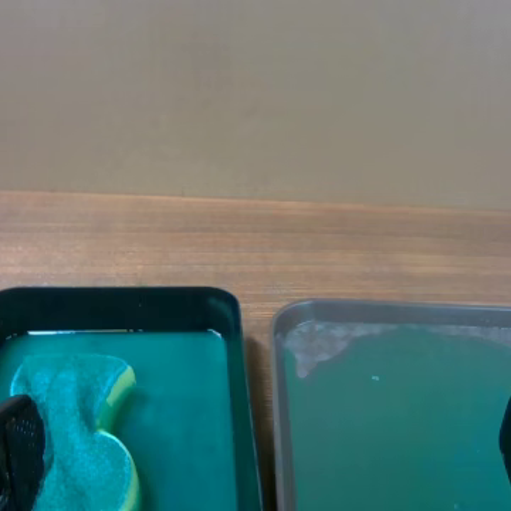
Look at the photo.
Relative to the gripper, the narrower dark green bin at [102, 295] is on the left.
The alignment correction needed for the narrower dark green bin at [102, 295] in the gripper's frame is 0.130 m to the left and 0.108 m down.
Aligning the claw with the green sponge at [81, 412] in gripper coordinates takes 0.109 m to the left and 0.122 m down.
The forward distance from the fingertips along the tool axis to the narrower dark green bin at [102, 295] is 0.230 m.
